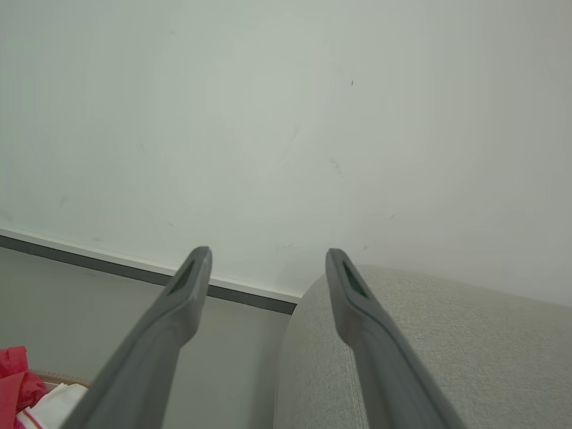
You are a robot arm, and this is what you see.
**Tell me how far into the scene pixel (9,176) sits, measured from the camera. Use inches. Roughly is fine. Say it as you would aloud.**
twenty-seven inches

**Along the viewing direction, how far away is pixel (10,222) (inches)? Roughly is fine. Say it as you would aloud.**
twenty-nine inches

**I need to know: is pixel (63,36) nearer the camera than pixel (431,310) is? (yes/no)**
no

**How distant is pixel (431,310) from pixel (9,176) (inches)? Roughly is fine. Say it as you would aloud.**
thirty-eight inches

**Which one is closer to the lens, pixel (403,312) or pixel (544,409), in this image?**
pixel (544,409)

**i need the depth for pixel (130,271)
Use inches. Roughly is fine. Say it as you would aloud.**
thirty inches

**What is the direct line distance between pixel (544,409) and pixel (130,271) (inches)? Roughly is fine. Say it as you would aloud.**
thirty-three inches

